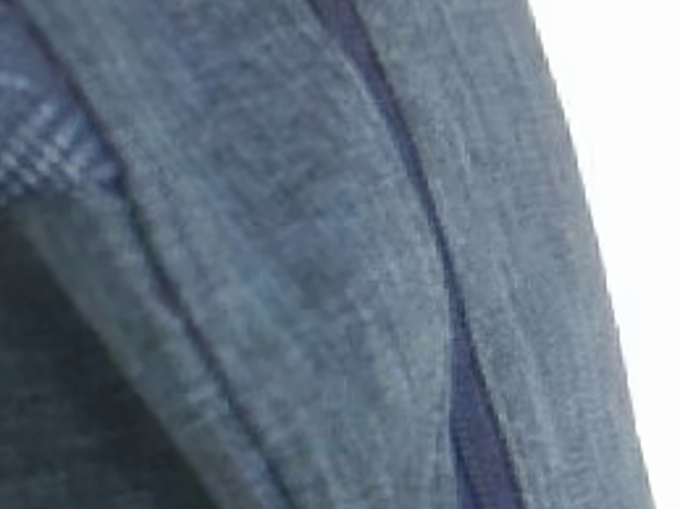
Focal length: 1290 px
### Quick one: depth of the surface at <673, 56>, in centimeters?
52.5 centimeters

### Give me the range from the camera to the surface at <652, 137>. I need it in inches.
20.0 inches

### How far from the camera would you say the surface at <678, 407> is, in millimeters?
480 millimeters

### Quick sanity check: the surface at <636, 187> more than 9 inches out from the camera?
yes

